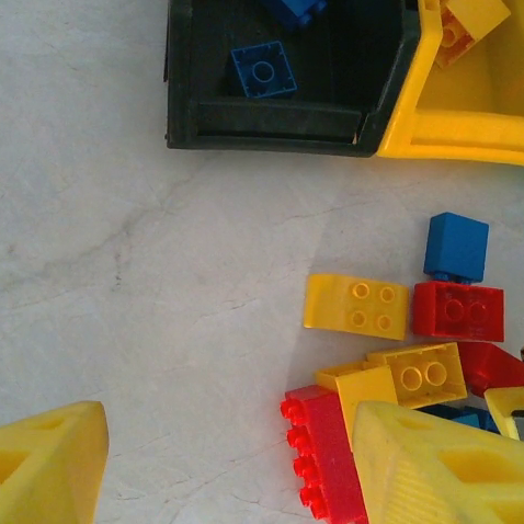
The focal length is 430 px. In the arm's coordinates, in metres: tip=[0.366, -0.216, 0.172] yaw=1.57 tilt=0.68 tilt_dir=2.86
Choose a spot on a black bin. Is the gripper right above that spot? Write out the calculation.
Black bin: at (266, 123)
Spot straight below the gripper: (170, 379)
Offset right in the image ≈ 0.045 m
Offset up in the image ≈ 0.133 m
Image right, in the arm's axes = (cos(yaw), sin(yaw)) = (cos(1.57), sin(1.57)) = (0.001, 1.000)
Image up, in the arm's axes = (-sin(yaw), cos(yaw)) = (-1.000, 0.001)
Move = offset right × image right + offset up × image up = 0.045 × (0.001, 1.000) + 0.133 × (-1.000, 0.001) = (-0.133, 0.045) m
Target = tip + move = (0.366, -0.216) + (-0.133, 0.045) = (0.233, -0.171) m
Length of the move = √((-0.133)² + 0.045²) = 0.140 m
Lined up (within 0.02 m)? 0.140 ≥ 0.02, so no
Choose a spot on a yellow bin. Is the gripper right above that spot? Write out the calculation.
Yellow bin: at (464, 129)
Spot straight below the gripper: (170, 379)
Offset right in the image ≈ 0.162 m
Offset up in the image ≈ 0.138 m
Image right, in the arm's axes = (cos(yaw), sin(yaw)) = (cos(1.57), sin(1.57)) = (0.001, 1.000)
Image up, in the arm's axes = (-sin(yaw), cos(yaw)) = (-1.000, 0.001)
Move = offset right × image right + offset up × image up = 0.162 × (0.001, 1.000) + 0.138 × (-1.000, 0.001) = (-0.138, 0.162) m
Target = tip + move = (0.366, -0.216) + (-0.138, 0.162) = (0.228, -0.054) m
Length of the move = √((-0.138)² + 0.162²) = 0.213 m
Lined up (within 0.02 m)? 0.213 ≥ 0.02, so no
